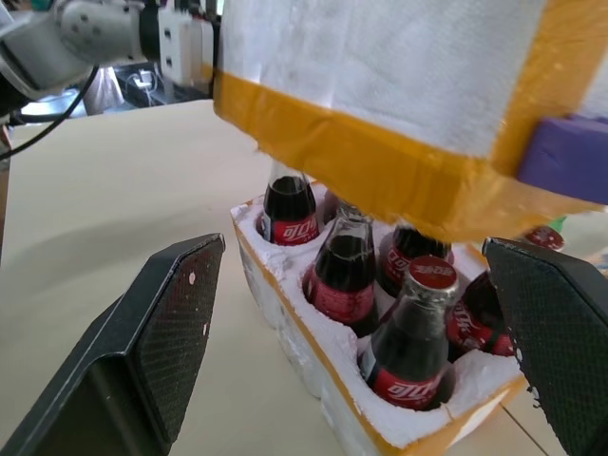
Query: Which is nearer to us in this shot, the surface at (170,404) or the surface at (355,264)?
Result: the surface at (170,404)
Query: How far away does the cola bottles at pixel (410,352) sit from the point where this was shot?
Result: 8.4 inches
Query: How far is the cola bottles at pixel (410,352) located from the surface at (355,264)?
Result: 2.8 inches
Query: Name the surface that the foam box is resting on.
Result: A beige tabletop
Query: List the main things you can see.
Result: Bottles of dark drink, a white foam box, a foam lid with yellow tape, black gripper fingers, a robot arm, a table
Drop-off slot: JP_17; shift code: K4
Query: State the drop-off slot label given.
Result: The drop-off slot is JP_17.
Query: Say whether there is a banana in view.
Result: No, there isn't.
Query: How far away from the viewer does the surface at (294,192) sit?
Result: 12.6 inches
